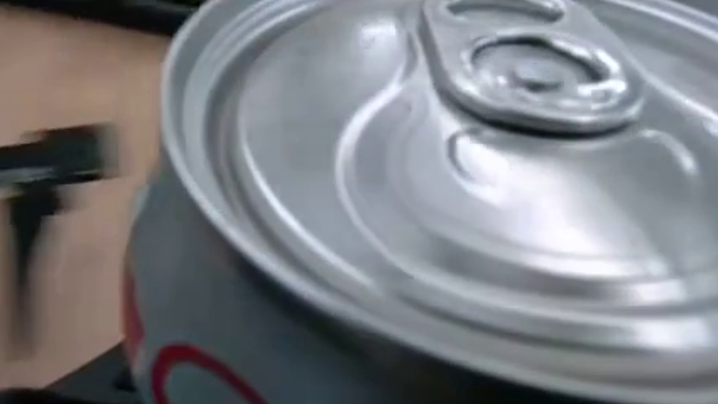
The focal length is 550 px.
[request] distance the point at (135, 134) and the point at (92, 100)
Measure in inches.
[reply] ~2.0 in
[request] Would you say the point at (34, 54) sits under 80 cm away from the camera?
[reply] Yep.
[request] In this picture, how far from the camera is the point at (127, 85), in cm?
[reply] It's about 47.5 cm away.
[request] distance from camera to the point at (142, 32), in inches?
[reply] The depth is 21.1 in.
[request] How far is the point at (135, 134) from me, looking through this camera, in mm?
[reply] Somewhere near 437 mm.
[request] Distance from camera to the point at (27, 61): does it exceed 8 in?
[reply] Yep.
